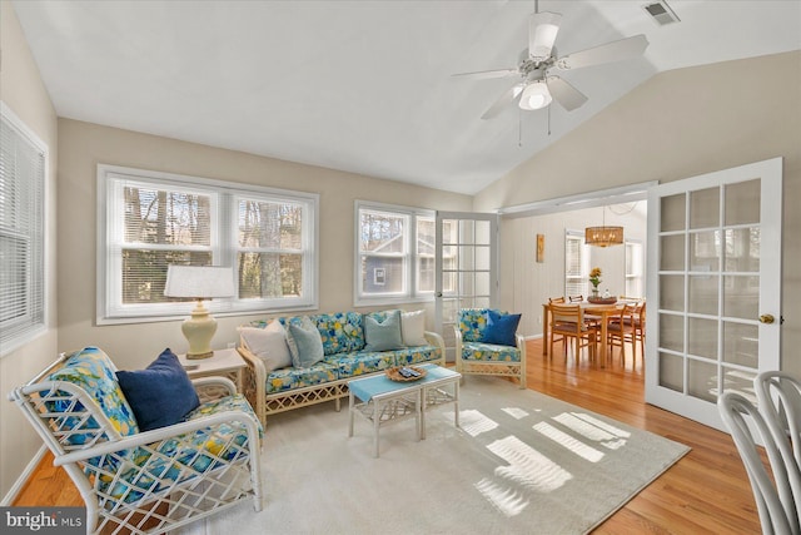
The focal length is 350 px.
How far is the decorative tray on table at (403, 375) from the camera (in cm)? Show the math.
Edge pixels: (385, 374), (426, 374)
Physical size ≈ 31.3 cm
Size in pixels = 426 − 385 = 41 px
Distance from the camera = focal length × physical size ÷ size in pixels = 350 × 31.3 ÷ 41 = 267.2 cm
